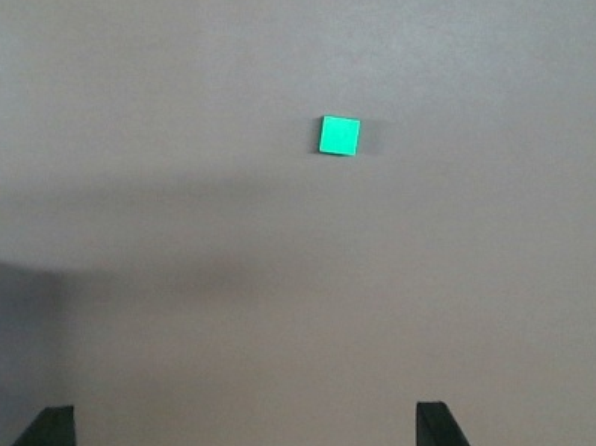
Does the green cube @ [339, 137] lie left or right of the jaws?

Aligning the TCP with the green cube @ [339, 137] requires a shift to the right.

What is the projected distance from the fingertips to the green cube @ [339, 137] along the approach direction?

The axial distance from the jaws to the green cube @ [339, 137] is 41.3 cm.

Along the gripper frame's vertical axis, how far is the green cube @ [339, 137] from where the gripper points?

To line the gripper up with the green cube @ [339, 137] in its own frame, it must move 7.7 cm up.

